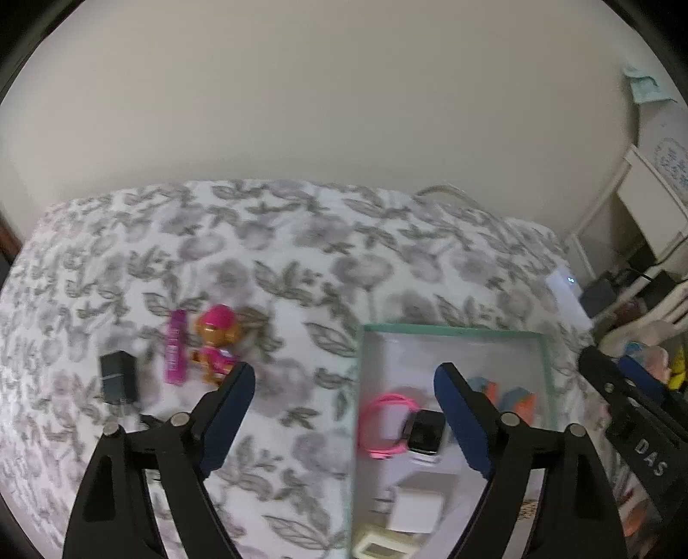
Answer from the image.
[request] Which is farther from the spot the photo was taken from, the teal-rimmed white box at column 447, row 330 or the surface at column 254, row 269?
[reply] the surface at column 254, row 269
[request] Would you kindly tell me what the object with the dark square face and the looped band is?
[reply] It looks like a smartwatch with a pink strap.
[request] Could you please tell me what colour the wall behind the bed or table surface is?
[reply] Beige or off-white
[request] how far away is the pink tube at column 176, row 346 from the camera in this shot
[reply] 22.8 cm
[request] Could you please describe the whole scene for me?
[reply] A surface covered with a floral cloth in white and grey stands against a plain wall, with a few small items on its left side, including a small figure and a dark block. On the right is an open tray-like box holding several small objects, and more clutter sits beyond the edge of the cloth. Dark gripper fingers reach in from the bottom of the view.
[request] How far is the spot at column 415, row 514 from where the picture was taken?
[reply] 15.5 cm
